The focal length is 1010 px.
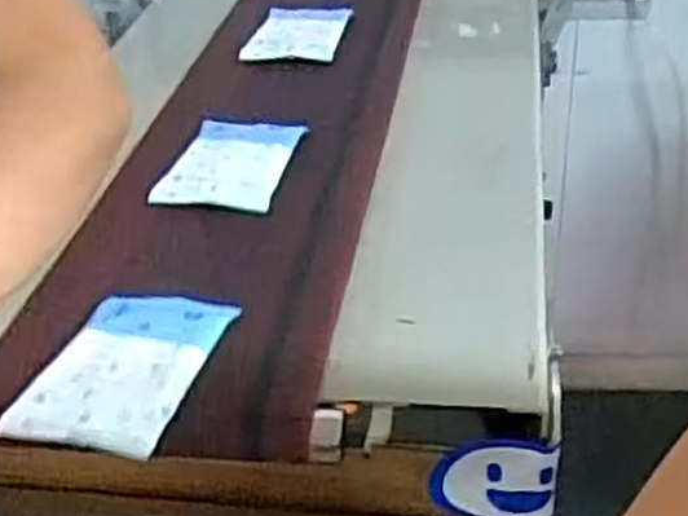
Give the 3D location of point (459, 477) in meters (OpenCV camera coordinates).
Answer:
(0.066, 0.125, 0.563)

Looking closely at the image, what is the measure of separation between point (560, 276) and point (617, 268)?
0.099 metres

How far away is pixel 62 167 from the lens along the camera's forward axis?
57.4 centimetres

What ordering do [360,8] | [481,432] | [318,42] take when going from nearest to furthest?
[481,432]
[318,42]
[360,8]

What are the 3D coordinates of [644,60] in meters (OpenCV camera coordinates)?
(0.452, -0.295, 1.525)

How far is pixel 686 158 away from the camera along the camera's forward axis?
1.612 m

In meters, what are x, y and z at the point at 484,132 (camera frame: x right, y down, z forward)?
(0.204, -0.180, 1.466)

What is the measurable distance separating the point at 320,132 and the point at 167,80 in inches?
13.41

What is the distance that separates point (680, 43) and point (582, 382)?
1.945ft

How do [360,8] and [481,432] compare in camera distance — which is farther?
[360,8]

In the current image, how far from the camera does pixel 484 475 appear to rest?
558 mm

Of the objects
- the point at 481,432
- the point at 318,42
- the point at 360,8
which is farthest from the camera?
the point at 360,8

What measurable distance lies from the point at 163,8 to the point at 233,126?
16.78 inches

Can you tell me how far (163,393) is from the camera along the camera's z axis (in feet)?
1.739

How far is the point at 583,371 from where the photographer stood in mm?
1746

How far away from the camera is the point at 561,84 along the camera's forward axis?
148.1 centimetres

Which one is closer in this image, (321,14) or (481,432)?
(481,432)

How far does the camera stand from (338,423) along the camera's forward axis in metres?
0.532

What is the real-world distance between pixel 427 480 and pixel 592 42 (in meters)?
1.058

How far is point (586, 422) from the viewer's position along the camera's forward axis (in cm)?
174.6

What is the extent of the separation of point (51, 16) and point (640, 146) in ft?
3.867

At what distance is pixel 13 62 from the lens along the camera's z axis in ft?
1.865
